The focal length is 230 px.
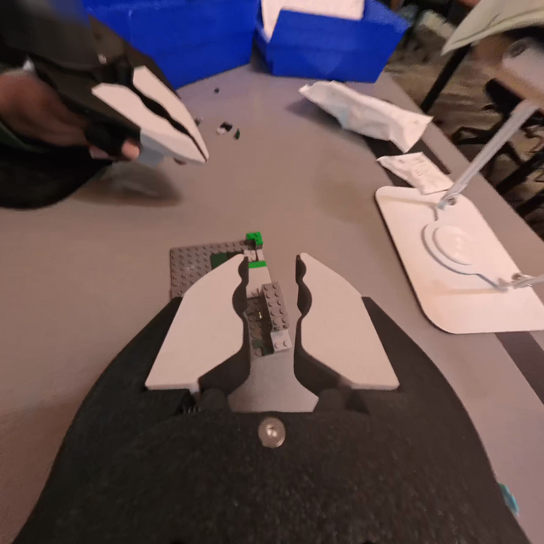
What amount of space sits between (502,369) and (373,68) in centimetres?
63.6

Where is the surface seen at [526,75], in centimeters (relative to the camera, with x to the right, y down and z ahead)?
(21.2, -16.3, 19.0)

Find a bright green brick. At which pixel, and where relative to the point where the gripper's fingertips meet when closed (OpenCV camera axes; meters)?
(255,237), offset (-0.018, -0.030, 0.107)

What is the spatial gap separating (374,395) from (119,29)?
1.858 feet

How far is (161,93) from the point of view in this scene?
0.210 m

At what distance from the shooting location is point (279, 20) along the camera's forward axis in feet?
1.346

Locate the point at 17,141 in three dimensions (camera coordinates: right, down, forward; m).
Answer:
(-0.259, -0.133, 0.232)

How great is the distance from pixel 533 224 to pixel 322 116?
2022 mm

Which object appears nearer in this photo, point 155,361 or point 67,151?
point 155,361

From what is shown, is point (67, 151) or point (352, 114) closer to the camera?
point (67, 151)

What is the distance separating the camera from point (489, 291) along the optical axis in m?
0.277

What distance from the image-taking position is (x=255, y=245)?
10.16 inches

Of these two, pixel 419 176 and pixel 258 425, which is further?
pixel 419 176

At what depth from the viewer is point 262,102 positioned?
0.431 m

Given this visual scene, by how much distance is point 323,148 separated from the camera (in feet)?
1.265

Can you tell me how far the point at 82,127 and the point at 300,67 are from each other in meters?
0.472

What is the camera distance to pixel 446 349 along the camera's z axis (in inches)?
9.24

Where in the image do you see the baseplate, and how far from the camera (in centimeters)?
(191, 265), 23.9 centimeters

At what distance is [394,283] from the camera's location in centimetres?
26.7
